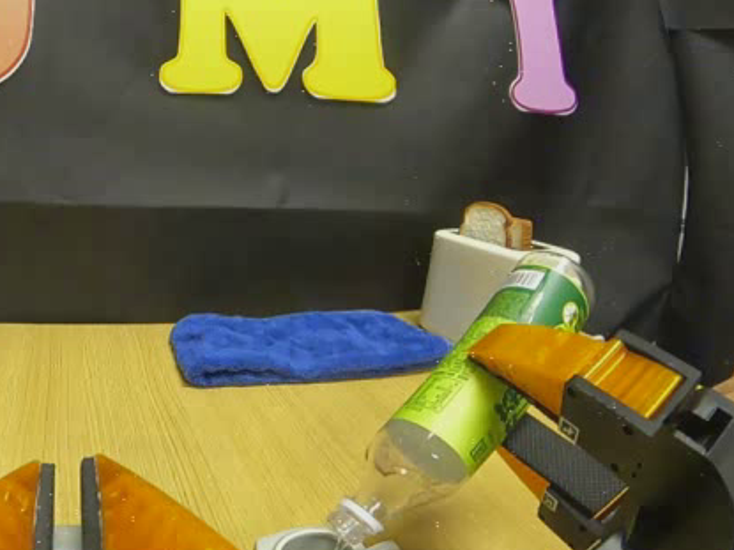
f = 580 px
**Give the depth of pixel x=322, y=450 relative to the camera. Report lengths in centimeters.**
about 47.8 cm

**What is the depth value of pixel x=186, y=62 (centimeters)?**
about 65.6 cm

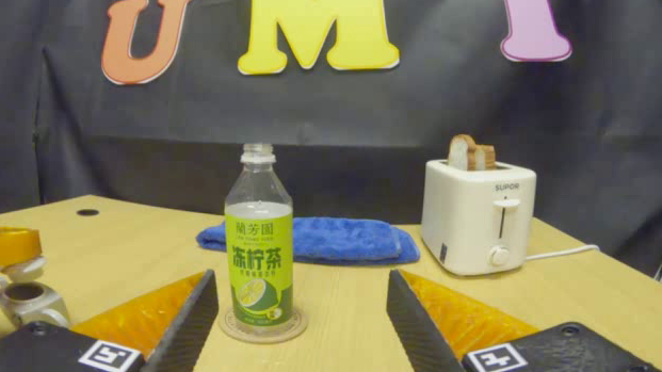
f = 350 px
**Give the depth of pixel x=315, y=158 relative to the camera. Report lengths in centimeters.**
about 68.1 cm

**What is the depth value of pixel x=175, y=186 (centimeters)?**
about 76.3 cm

